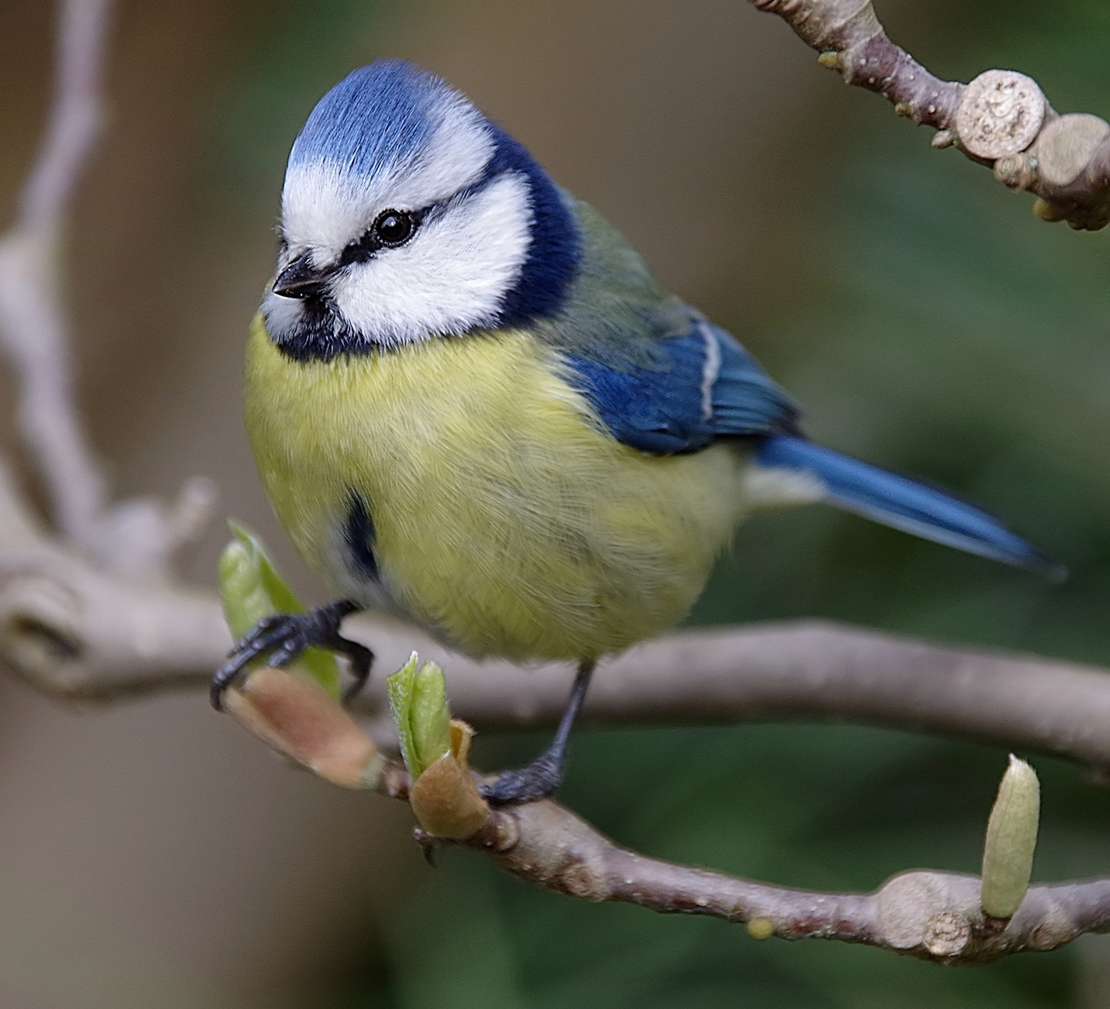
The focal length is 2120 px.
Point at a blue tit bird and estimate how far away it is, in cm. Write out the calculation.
Pixel: (512, 408)
Edge pixels: (286, 228), (1051, 568)
Size in the image = sqrt((1051 - 286)^2 + (568 - 228)^2) = 837 px
Physical size: about 8.5 cm
Distance from the camera = focal length * physical size / size in the image = 2120 * 8.5 / 837 = 21.5 cm
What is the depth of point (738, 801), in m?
0.283
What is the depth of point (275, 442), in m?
0.216
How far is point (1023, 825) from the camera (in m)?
0.154
